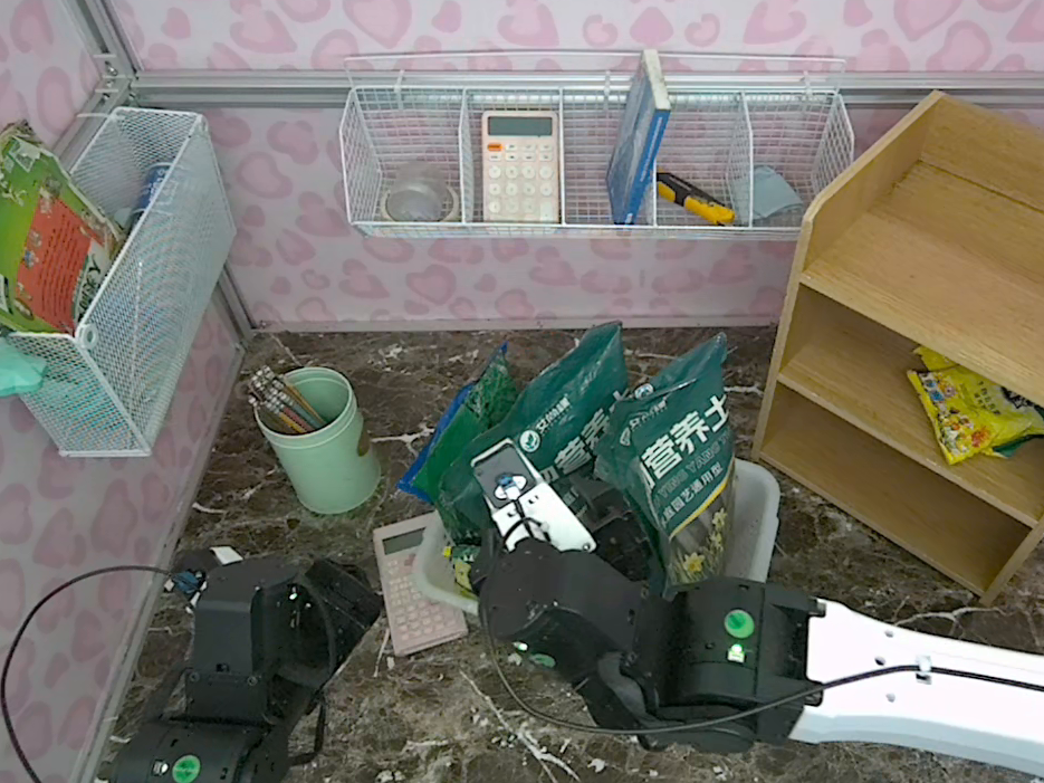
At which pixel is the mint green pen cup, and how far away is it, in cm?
(331, 467), 98.0 cm
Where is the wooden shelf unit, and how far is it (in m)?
(979, 311), 0.795 m
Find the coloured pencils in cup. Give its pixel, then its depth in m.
(285, 409), 0.933 m
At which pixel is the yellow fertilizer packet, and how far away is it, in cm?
(971, 416), 86.4 cm
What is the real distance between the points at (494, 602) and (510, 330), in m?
0.818
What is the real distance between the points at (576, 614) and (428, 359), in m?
0.834
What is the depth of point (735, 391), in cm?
115.7
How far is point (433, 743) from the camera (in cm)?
85.7
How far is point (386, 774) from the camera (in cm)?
83.7
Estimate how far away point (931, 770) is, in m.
0.835
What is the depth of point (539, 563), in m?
0.447
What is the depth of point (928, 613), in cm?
94.2
